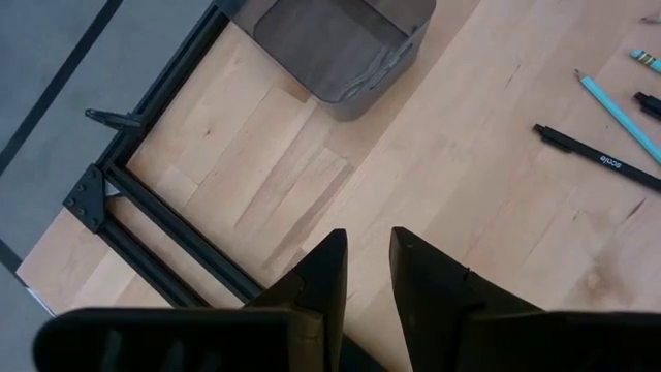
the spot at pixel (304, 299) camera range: 6.3 centimetres.
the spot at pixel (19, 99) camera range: 154.5 centimetres.
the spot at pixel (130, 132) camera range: 39.0 centimetres.
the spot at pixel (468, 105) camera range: 34.8 centimetres.
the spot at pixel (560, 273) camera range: 31.4 centimetres.
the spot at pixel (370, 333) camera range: 33.7 centimetres.
